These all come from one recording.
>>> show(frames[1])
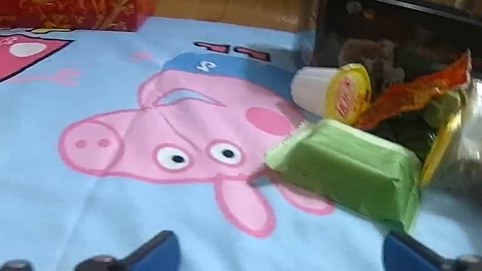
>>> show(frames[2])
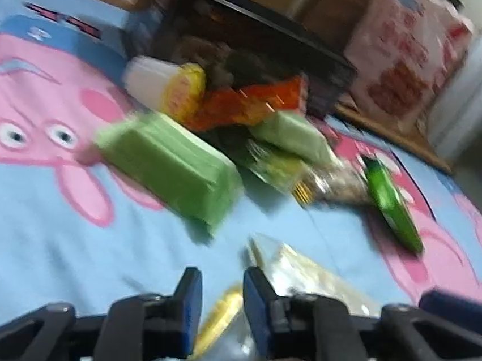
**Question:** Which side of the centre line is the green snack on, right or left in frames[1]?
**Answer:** right

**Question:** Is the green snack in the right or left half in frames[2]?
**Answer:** left

